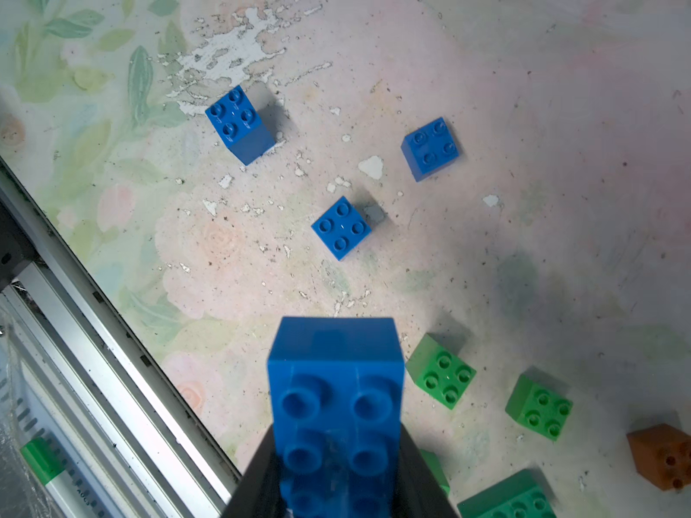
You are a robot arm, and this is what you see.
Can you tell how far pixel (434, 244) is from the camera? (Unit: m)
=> 0.248 m.
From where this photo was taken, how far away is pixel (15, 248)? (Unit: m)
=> 0.240 m.
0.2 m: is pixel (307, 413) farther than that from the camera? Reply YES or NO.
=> NO.
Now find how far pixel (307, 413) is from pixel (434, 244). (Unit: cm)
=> 20.3 cm.
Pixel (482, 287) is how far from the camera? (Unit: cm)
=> 24.6 cm.
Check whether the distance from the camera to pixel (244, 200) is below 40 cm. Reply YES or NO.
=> YES.
